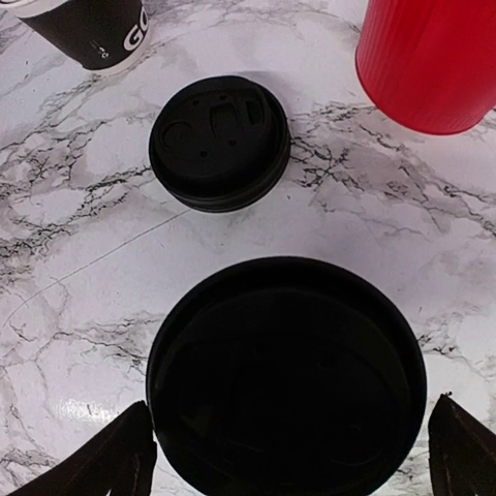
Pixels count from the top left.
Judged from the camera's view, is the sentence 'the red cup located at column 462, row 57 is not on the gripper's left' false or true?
true
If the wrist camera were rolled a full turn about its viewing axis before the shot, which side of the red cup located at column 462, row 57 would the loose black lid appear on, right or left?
left
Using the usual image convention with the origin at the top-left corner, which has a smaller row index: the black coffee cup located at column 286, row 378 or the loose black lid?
the loose black lid
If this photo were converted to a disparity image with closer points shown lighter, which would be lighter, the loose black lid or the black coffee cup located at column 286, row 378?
the black coffee cup
